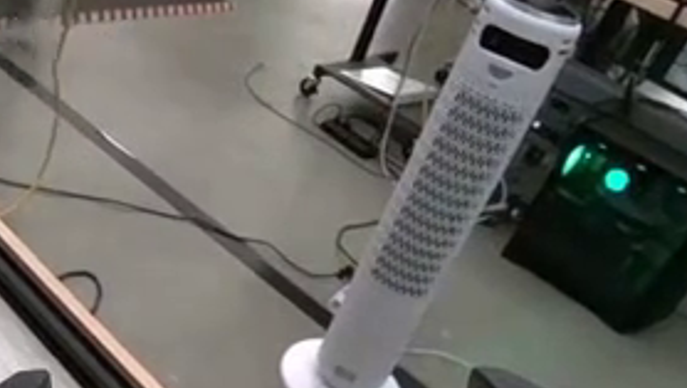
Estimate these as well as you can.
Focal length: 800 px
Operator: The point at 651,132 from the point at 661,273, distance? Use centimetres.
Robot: 44.1 cm
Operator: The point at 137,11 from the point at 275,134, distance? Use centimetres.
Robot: 125.1 cm
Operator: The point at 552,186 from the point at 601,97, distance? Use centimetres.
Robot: 34.3 cm
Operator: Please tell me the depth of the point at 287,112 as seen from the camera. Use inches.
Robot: 137.9 in
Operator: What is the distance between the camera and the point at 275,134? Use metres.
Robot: 3.254 m
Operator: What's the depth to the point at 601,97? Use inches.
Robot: 116.6 in
